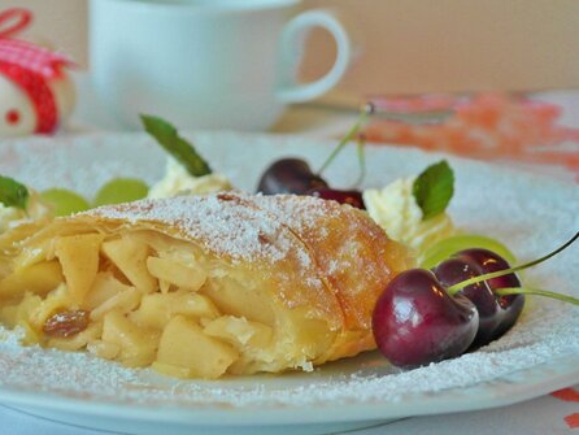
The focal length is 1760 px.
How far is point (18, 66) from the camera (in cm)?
63.0
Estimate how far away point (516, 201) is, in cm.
55.3
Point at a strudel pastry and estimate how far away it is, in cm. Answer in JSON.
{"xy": [195, 283], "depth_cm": 44.6}
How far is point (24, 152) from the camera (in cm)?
58.5
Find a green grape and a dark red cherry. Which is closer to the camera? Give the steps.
Green grape: at (461, 246), depth ~ 50.2 cm
Dark red cherry: at (422, 321), depth ~ 42.0 cm
Comparison: 42.0 < 50.2
Closer: dark red cherry
